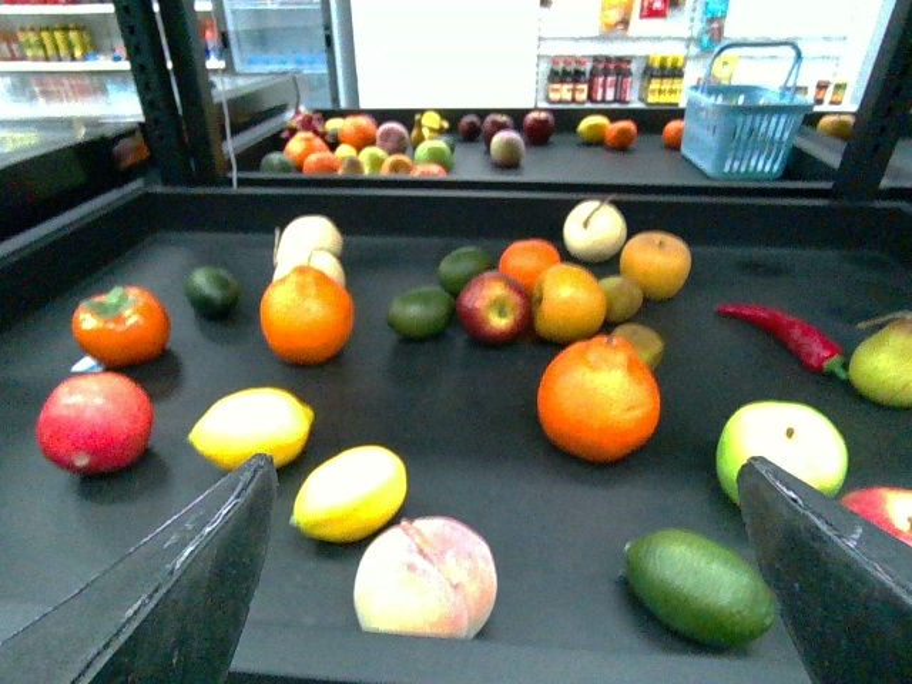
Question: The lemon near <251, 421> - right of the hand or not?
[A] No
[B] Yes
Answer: A

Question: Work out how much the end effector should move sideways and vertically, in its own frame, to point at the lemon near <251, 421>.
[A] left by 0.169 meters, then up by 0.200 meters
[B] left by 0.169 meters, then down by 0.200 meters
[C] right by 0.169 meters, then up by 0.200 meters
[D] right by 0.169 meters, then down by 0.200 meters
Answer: B

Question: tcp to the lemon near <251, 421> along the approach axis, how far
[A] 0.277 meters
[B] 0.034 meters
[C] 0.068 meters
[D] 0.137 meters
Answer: A

